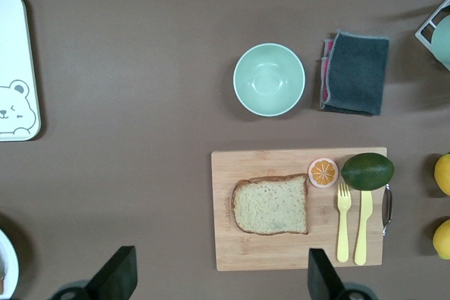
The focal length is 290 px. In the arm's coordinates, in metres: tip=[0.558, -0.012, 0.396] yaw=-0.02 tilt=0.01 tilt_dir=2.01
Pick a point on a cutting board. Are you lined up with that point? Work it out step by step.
Cutting board: pixel (257, 250)
Where the gripper would land: (237, 158)
Error right in the picture ~ 0.038 m
Error up in the picture ~ -0.183 m
Picture right, in the arm's axes = (cos(yaw), sin(yaw)) = (cos(-0.02), sin(-0.02)) = (1.000, -0.020)
Picture up, in the arm's axes = (-sin(yaw), cos(yaw)) = (0.020, 1.000)
Move = error right * picture right + error up * picture up = 0.038 * (1.000, -0.020) + (-0.183) * (0.020, 1.000) = (0.034, -0.184) m
New position = tip + move = (0.558, -0.012) + (0.034, -0.184) = (0.592, -0.196) m
Distance to move = sqrt(0.034**2 + (-0.184)**2) = 0.187 m
Lined up (within 0.02 m)? 0.187 >= 0.02, so no
